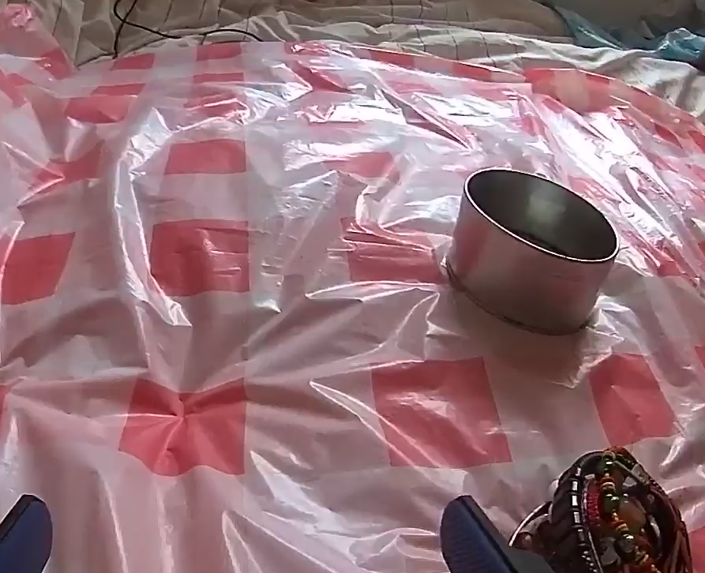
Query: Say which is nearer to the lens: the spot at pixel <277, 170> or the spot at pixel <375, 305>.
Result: That would be the spot at pixel <375, 305>.
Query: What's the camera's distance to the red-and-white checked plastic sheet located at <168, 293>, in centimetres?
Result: That's 23.9 centimeters.
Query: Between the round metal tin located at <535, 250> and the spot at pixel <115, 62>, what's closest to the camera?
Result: The round metal tin located at <535, 250>, I think.
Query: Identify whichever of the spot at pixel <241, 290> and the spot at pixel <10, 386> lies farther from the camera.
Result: The spot at pixel <241, 290>, I'd say.
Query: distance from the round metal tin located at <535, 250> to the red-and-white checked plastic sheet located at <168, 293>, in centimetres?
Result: Close to 18.7 centimeters.
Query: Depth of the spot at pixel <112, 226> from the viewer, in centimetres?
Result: It's roughly 25.8 centimeters from the lens.
